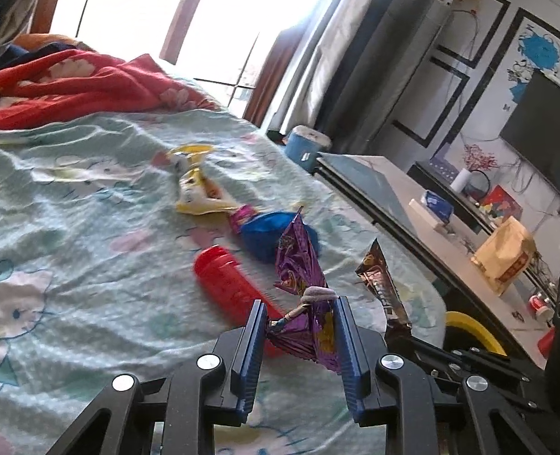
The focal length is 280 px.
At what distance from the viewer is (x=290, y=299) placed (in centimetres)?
24.2

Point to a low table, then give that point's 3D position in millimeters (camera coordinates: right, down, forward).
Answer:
[444,257], at (546, 95, 827)

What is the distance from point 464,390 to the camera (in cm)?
5.5

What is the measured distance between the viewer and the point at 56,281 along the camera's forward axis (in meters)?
0.158

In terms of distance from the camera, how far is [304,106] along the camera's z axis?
6.419 feet

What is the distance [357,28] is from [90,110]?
6.090 feet

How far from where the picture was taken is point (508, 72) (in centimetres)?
153.3

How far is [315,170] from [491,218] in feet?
5.669

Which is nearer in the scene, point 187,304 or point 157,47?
point 187,304

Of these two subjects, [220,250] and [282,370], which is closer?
[282,370]

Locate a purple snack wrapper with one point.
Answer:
(304, 281)

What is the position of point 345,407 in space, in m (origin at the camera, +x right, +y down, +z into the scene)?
(0.047, 0.134, 0.177)

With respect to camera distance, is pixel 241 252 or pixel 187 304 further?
pixel 241 252

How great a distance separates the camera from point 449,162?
2.093 metres

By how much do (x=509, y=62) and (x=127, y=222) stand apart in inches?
110.15

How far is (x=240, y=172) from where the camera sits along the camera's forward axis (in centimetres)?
38.4

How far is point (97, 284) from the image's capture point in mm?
175

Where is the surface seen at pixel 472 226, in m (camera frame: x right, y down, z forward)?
(1.404, -0.023, 1.739)

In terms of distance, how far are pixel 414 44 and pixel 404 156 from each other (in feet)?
3.413
